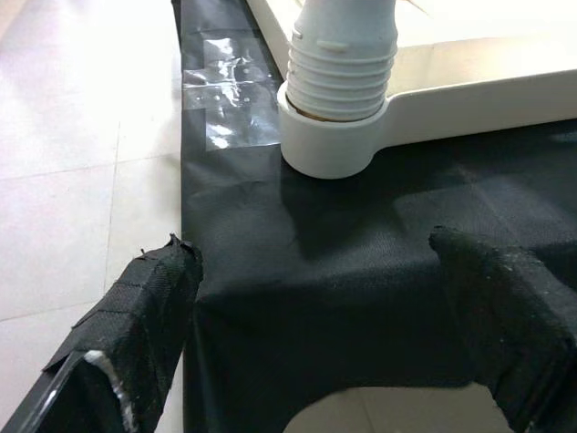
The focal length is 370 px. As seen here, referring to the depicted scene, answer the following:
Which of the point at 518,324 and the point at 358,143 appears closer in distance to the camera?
the point at 518,324

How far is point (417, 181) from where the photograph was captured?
20.1cm

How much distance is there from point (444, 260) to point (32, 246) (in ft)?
4.026

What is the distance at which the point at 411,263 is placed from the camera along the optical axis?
0.548 ft

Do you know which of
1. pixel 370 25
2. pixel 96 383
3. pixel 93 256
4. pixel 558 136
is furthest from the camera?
pixel 93 256

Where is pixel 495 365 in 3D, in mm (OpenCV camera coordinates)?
(43, 31, 75)

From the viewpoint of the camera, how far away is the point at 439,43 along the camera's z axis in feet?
0.761

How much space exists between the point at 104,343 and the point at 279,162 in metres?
0.158

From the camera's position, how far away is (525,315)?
67 millimetres

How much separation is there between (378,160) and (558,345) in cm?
16.0

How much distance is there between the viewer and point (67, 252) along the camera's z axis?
1.040 meters

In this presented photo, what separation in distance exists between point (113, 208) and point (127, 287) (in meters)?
1.188

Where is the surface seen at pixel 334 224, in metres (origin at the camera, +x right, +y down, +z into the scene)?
(0.022, 0.004, 0.182)

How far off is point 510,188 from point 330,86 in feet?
0.380

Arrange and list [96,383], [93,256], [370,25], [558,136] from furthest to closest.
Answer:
[93,256] > [558,136] > [370,25] > [96,383]

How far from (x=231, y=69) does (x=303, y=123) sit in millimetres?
124

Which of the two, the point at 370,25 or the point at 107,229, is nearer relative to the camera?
the point at 370,25

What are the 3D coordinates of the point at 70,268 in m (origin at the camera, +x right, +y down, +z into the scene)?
(-0.590, 0.141, 1.002)

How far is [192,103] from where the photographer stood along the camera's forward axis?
0.247m

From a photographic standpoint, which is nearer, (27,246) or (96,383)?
(96,383)

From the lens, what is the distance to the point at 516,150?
0.714ft

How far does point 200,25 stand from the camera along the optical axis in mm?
327

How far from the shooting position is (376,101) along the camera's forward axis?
17.5cm
